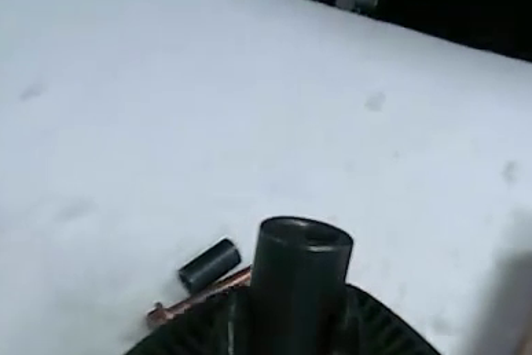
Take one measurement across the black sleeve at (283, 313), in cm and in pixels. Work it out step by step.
Physical span ≈ 1.9 cm
Opposite edges: (248, 304), (335, 328)
Apparent span = √((335 - 248)² + (328 - 304)²) = 90 px
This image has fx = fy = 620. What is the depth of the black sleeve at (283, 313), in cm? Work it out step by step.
Depth = focal length × physical span / apparent span = 620 × 1.9 / 90 = 13.1 cm
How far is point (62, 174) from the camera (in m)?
0.399
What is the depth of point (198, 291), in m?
0.333
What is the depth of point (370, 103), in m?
0.459
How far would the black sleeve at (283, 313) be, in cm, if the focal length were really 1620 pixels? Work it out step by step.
Depth = focal length × physical span / apparent span = 1620 × 1.9 / 90 = 34.2 cm
